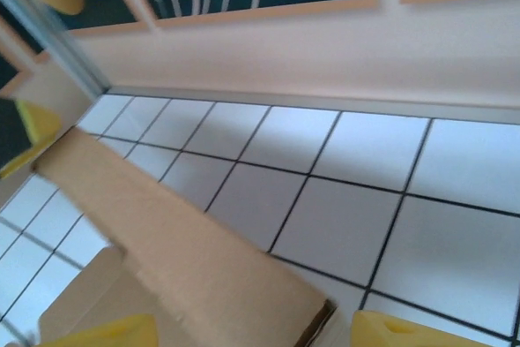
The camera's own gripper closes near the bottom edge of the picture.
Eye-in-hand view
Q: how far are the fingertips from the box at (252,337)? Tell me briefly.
About 63 millimeters.
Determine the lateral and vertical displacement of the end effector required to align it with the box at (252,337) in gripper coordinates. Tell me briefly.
Shift 1 millimeter right and 48 millimeters down.
